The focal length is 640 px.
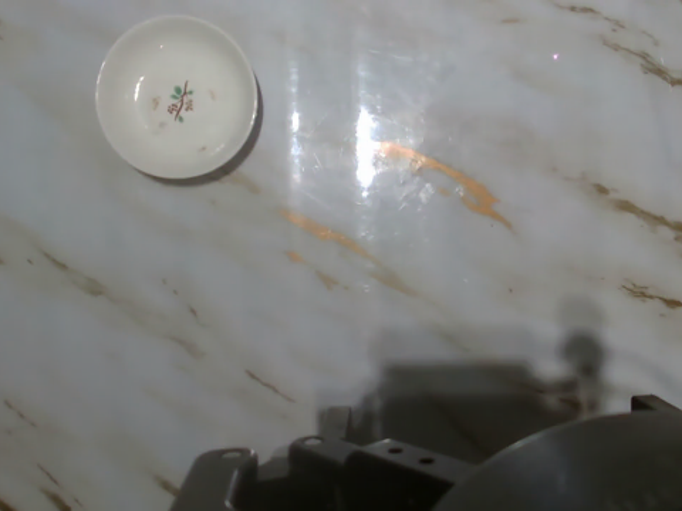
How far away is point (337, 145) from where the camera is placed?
0.426 meters

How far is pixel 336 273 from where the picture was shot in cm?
42.8

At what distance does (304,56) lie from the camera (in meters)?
0.426

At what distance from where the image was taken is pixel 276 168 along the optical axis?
1.406 feet

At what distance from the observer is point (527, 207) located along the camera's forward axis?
419 mm

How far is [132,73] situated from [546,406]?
348 millimetres

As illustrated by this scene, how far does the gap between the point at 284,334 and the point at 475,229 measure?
0.145 meters

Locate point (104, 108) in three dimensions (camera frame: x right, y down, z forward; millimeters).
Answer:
(-149, -93, 418)

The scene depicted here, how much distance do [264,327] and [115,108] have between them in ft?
0.557

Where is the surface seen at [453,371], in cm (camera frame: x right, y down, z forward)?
(7.5, 7.7, 42.5)

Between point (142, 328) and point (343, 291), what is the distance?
0.135 m

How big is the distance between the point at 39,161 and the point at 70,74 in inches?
2.39

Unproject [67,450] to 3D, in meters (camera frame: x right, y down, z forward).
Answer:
(-0.182, 0.130, 0.441)

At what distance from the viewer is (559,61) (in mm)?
416

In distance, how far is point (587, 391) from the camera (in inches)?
16.55

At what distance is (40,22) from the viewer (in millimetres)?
435

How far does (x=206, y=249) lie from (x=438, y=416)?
191mm

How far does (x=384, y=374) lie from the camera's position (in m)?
0.428
